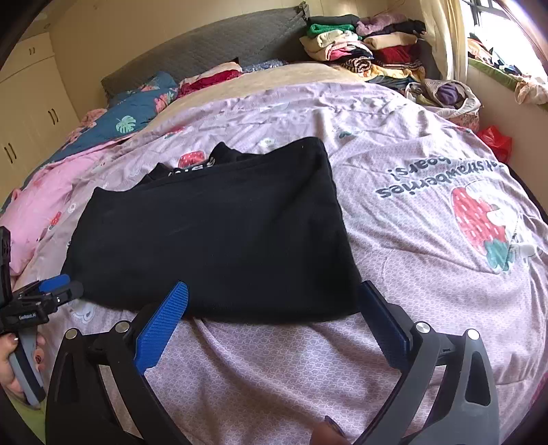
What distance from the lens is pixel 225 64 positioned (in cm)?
136.4

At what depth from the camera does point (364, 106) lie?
39.9cm

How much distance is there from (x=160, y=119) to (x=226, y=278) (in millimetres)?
1047

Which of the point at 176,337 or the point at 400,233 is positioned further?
the point at 400,233

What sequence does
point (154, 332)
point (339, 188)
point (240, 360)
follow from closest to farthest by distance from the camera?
point (154, 332)
point (240, 360)
point (339, 188)

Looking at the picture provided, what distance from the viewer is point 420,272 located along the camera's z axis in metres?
0.13

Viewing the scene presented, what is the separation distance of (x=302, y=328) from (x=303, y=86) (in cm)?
61.4

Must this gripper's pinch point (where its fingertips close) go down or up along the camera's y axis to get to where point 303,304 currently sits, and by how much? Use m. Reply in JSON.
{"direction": "down", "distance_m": 0.019}

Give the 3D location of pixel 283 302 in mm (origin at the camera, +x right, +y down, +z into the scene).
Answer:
(8, 55, 141)

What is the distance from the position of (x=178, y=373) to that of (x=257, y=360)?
0.217 ft

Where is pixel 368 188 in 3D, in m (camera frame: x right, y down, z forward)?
(0.108, -0.041, 0.216)

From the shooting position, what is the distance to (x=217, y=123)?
0.47 meters

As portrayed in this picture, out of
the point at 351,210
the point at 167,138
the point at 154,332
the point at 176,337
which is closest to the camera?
the point at 154,332

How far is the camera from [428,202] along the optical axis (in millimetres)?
180

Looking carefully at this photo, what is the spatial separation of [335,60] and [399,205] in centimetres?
149.4

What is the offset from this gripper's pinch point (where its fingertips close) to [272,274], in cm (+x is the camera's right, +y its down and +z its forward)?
(-0.1, 0.1, 2.7)

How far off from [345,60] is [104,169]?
1502mm

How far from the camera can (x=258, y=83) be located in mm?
875

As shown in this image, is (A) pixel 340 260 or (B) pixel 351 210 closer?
(A) pixel 340 260

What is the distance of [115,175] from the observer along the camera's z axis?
0.42m

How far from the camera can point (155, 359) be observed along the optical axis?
0.06m

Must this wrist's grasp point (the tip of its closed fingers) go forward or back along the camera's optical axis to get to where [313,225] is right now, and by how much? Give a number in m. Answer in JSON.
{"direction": "forward", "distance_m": 0.038}

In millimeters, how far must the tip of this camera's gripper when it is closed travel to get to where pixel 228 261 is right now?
49

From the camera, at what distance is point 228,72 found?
1.28 metres

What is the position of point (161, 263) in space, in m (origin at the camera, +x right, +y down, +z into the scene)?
(-0.099, 0.034, 0.167)

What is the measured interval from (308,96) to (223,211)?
458mm

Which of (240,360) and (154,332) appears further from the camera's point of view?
(240,360)
